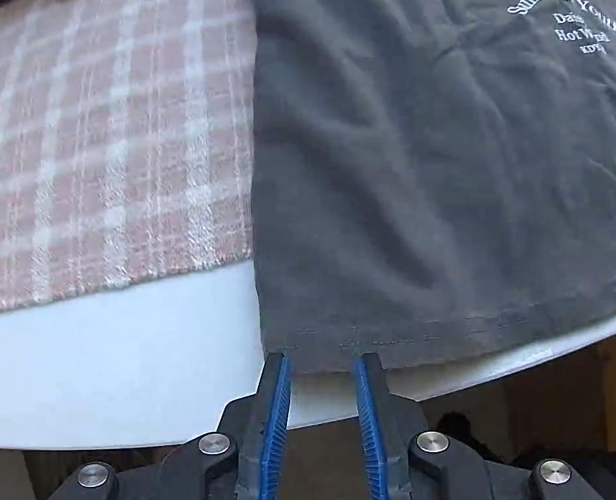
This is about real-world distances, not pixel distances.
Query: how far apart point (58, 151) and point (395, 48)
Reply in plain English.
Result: Just about 19cm.
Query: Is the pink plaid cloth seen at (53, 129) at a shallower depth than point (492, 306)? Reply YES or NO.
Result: NO
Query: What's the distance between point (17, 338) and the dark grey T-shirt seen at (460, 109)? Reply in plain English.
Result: Around 26cm.
